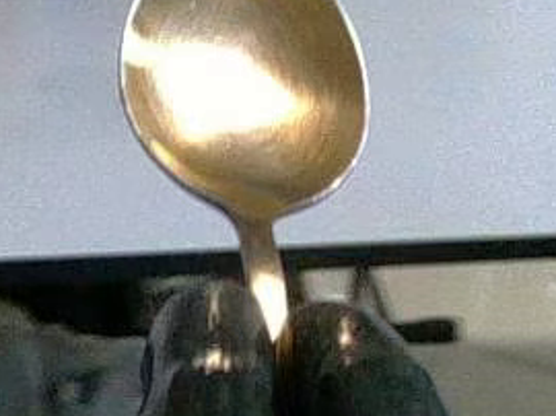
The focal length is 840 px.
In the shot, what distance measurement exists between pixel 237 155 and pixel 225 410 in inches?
2.53

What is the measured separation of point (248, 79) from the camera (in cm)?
13.1

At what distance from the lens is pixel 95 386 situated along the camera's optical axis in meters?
0.898

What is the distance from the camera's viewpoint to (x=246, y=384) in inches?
2.89

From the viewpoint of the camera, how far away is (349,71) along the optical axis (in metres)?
0.135

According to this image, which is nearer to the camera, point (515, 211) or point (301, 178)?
point (301, 178)

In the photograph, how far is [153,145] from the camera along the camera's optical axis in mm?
123

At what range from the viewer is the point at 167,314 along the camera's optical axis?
95 millimetres

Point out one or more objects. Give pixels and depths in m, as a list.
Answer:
- golden spoon [241,89]: 0.130 m

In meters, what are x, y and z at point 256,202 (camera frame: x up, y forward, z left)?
(0.001, 0.126, 0.003)

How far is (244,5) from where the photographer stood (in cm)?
13.3

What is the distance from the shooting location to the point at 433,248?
1.257 feet

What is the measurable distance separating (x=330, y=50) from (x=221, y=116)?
21mm

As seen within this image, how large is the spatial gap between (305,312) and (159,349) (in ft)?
0.061

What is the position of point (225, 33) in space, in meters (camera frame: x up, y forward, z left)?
(0.027, 0.131, 0.008)

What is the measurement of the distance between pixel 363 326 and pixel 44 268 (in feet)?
1.034
